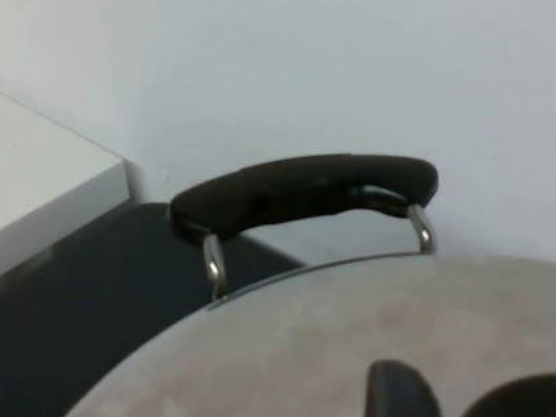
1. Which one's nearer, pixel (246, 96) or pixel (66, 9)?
pixel (246, 96)
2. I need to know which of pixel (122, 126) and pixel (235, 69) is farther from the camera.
Pixel (122, 126) is more distant.
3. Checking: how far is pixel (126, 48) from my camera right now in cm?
Roughly 50.6 centimeters from the viewpoint.
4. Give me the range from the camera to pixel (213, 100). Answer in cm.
Roughly 47.3 centimeters.
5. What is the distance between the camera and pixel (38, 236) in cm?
The camera is 50.9 centimeters from pixel (38, 236).
